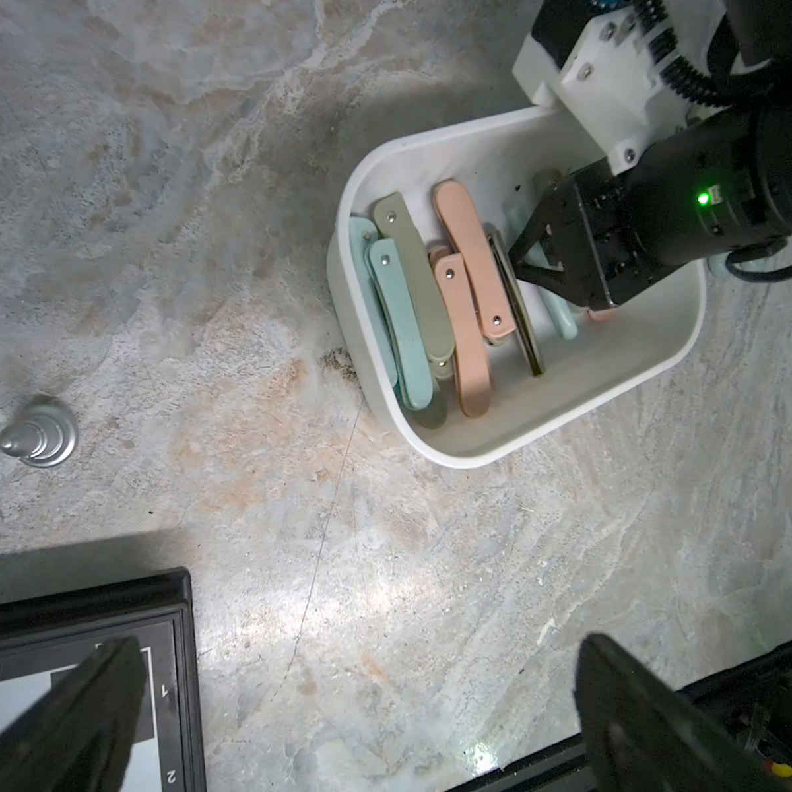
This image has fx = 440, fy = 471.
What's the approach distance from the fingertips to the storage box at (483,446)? ~6 in
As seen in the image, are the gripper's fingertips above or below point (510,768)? above
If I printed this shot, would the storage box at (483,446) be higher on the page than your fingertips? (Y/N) Y
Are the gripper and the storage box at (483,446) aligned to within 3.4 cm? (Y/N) N
